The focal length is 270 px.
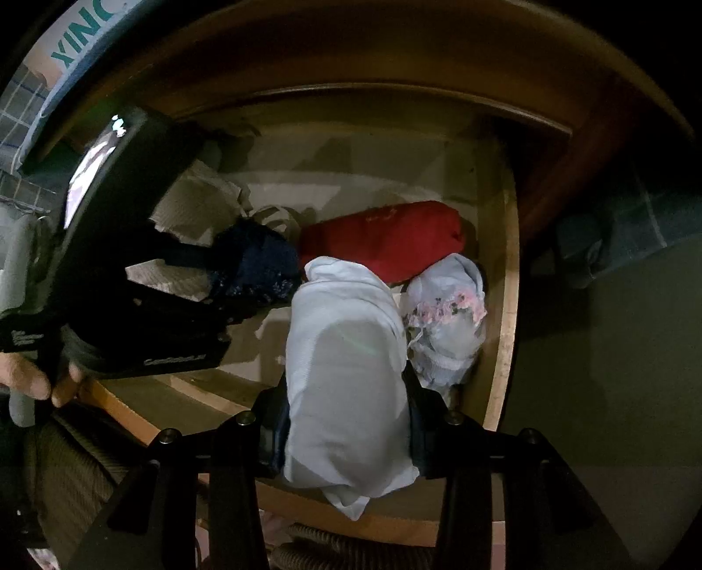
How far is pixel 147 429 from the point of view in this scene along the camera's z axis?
106 millimetres

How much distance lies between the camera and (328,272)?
129 millimetres

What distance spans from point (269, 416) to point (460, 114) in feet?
0.92

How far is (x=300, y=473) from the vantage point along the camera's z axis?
2.98 inches

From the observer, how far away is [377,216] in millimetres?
193

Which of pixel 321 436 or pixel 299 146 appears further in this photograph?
pixel 299 146

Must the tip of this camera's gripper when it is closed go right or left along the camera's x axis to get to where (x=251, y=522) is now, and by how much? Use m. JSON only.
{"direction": "left", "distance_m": 0.024}

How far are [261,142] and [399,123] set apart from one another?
161mm

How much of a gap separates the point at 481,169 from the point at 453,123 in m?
0.06

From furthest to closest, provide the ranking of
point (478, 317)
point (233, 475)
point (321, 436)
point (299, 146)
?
point (299, 146) → point (478, 317) → point (321, 436) → point (233, 475)

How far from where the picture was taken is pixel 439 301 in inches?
6.80

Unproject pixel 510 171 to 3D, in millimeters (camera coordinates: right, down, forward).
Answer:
(119, -98, 163)

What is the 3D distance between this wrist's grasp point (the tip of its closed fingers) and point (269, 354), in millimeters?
128

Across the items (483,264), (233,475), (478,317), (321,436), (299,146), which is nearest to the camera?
(233,475)

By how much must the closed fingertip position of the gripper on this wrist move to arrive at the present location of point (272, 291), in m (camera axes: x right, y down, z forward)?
(-0.060, -0.043, 0.063)

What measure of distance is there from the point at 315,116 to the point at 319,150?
40 mm

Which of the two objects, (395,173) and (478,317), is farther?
(395,173)

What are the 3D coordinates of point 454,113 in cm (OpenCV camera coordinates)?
(9.7, -17.9, 20.0)

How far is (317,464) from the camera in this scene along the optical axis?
0.255ft

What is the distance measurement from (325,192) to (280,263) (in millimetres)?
102

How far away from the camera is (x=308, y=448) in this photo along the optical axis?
0.260ft

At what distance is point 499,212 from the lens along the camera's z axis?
17.1cm

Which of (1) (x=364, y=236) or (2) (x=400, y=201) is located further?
(2) (x=400, y=201)

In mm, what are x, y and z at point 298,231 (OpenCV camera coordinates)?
(-49, -63, 237)

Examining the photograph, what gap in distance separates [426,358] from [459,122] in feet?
0.74

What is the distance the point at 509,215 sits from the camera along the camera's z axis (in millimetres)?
158

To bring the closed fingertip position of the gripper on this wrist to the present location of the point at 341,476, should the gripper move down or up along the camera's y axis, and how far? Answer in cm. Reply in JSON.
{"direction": "down", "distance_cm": 2.3}
